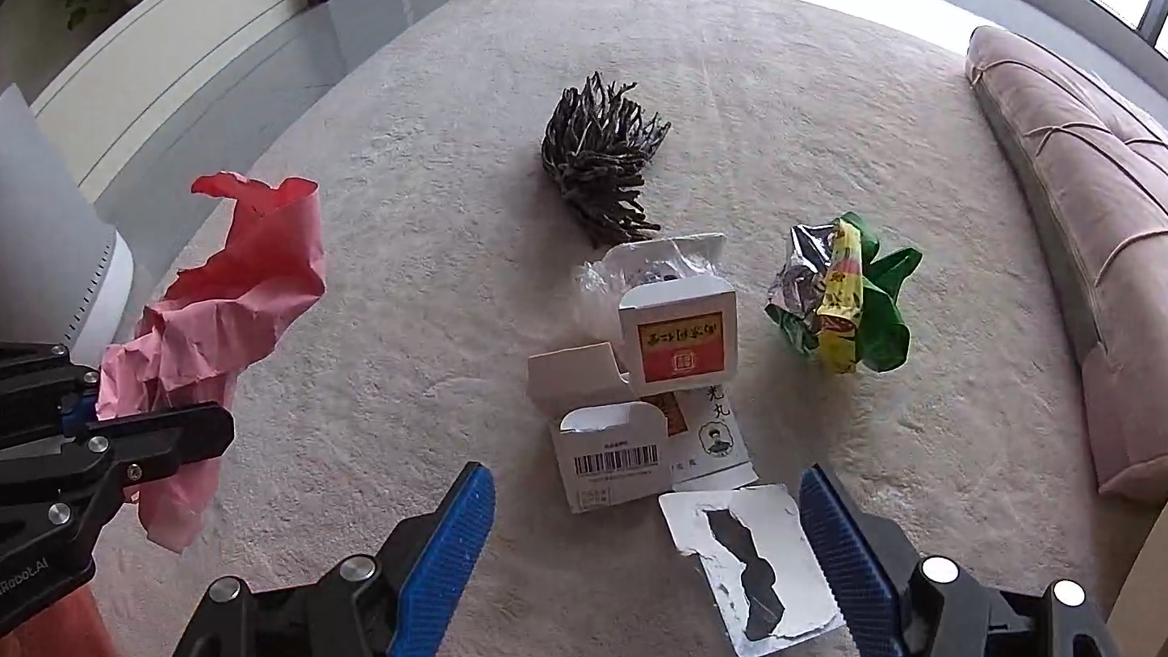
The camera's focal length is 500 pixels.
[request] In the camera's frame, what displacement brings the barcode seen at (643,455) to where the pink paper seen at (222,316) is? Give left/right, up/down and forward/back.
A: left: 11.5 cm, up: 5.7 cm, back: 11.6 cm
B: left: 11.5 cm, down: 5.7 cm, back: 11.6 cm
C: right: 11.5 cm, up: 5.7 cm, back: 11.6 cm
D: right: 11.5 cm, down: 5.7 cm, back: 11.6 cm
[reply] A
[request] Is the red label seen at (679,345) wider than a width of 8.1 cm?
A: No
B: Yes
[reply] A
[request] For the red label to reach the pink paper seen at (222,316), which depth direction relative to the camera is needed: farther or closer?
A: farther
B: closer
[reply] B
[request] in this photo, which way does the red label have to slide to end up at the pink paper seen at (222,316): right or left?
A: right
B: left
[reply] B
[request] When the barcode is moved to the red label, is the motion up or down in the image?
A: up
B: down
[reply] A
